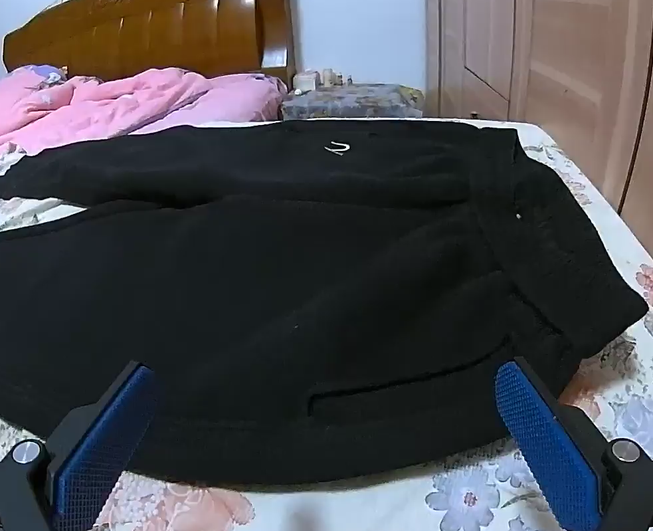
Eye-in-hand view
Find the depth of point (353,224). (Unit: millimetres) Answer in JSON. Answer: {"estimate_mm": 307}
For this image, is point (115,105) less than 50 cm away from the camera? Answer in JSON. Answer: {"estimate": false}
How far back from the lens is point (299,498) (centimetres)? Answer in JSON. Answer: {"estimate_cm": 17}
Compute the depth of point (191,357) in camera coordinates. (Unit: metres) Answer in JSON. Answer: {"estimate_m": 0.22}
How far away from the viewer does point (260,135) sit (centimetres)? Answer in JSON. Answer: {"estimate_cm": 49}
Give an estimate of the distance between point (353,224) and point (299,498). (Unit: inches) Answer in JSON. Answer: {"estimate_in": 8}
